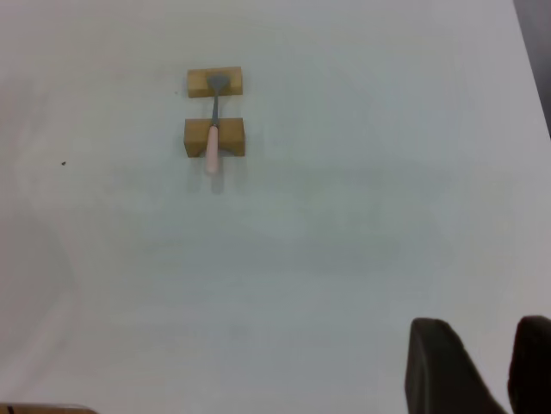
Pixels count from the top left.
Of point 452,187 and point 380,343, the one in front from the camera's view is point 380,343.
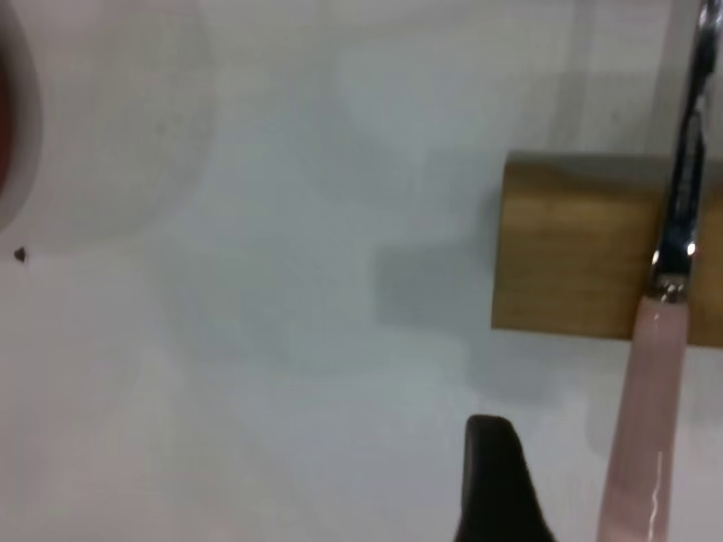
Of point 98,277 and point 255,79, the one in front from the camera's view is point 255,79.
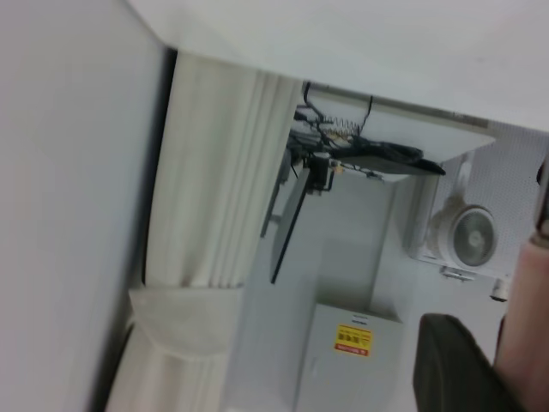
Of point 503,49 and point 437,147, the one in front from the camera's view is point 503,49.
